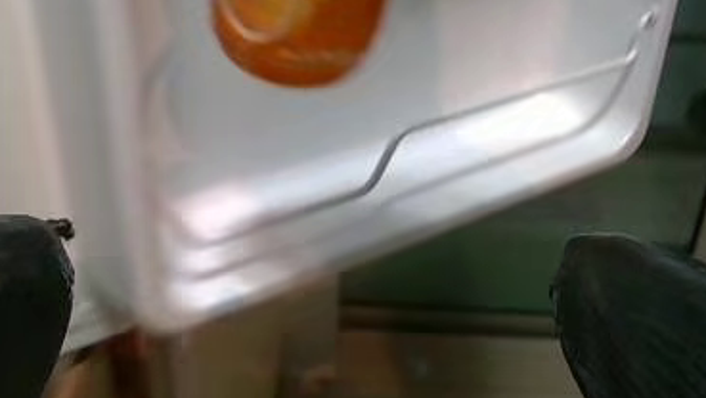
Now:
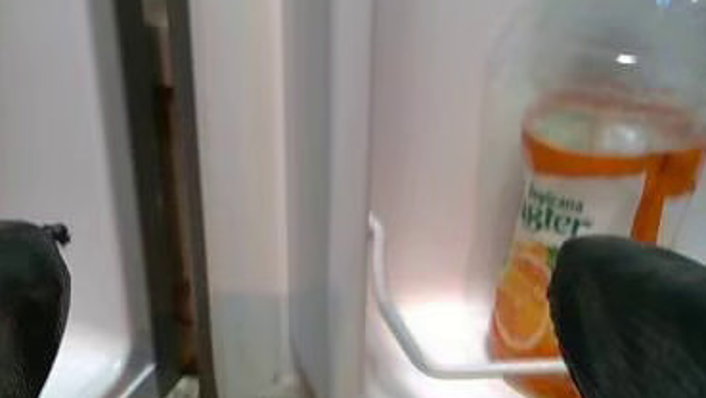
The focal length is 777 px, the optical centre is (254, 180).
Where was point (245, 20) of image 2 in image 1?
out of view
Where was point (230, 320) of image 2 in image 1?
hidden
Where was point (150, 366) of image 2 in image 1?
out of view
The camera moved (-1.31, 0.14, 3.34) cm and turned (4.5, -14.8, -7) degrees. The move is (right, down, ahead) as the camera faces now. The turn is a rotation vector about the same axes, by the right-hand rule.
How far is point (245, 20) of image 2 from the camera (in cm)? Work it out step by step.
Same point in image 1: out of view, so can't triangulate
Depth ≈ 26.1 cm
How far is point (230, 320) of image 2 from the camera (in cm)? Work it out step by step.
Same point in image 1: hidden, so can't triangulate
Depth ≈ 32.5 cm
